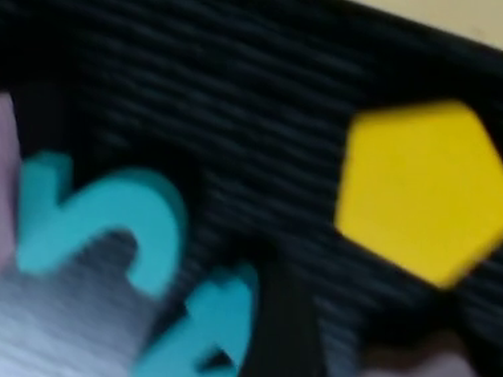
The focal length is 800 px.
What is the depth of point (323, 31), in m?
0.15
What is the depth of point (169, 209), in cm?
15.0
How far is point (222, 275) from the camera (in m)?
0.16
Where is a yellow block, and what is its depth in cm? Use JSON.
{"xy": [433, 202], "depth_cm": 13.8}
